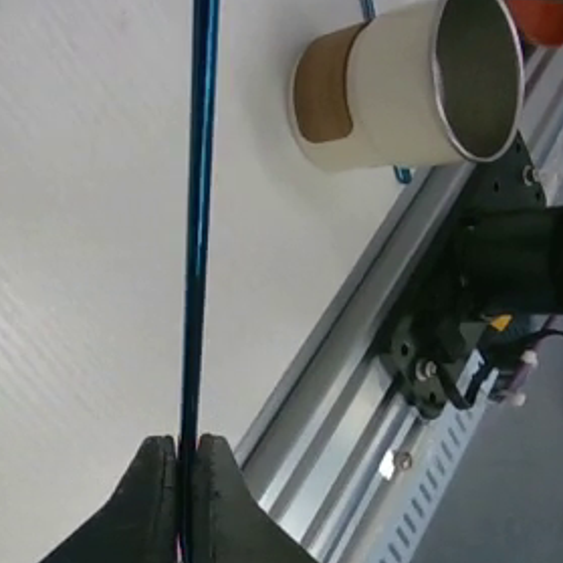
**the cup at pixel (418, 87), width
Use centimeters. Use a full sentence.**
A grasp on the cup at pixel (418, 87) requires a jaw opening of about 6.5 cm.

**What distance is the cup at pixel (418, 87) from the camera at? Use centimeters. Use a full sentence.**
From the lens, the cup at pixel (418, 87) is about 31.8 cm away.

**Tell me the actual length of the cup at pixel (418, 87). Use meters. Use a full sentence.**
The true length of the cup at pixel (418, 87), not its pixel size, is 0.104 m.

